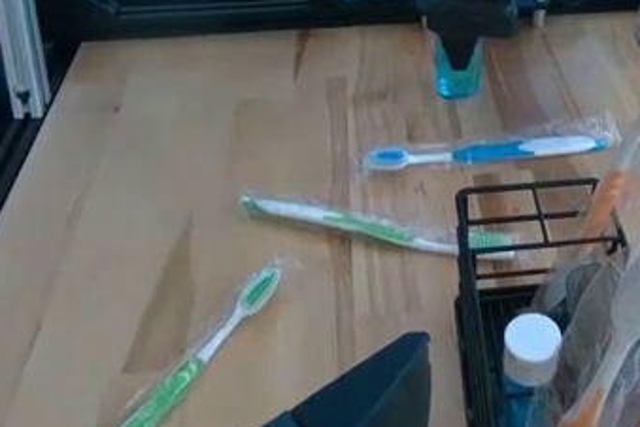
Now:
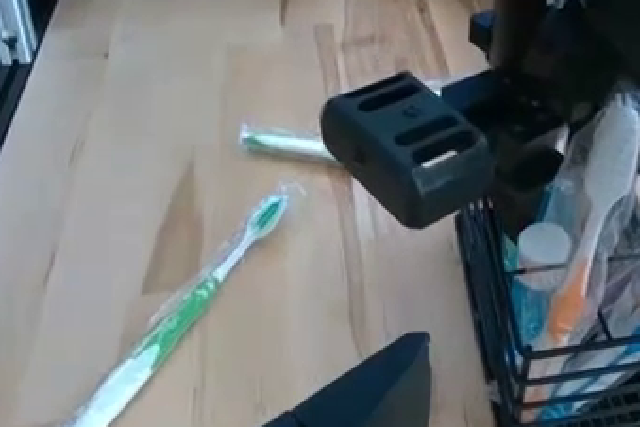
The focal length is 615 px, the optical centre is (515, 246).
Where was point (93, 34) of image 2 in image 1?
[107, 88]
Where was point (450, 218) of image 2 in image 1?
[450, 300]
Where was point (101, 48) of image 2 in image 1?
[112, 102]
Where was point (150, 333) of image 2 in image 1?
[125, 421]
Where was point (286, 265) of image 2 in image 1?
[275, 345]
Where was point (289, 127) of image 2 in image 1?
[291, 192]
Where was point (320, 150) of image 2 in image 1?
[320, 217]
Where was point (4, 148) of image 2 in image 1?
[4, 208]
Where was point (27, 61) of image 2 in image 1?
[38, 115]
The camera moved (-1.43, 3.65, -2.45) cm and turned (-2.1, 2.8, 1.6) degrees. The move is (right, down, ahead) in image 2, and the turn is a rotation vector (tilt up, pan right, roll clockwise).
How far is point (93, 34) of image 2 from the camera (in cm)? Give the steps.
In image 1: (107, 88)
Lens distortion: too large to triangulate
Depth: about 49.7 cm
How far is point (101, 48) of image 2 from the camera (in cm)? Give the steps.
In image 1: (112, 102)
Lens distortion: too large to triangulate
Depth: about 48.6 cm
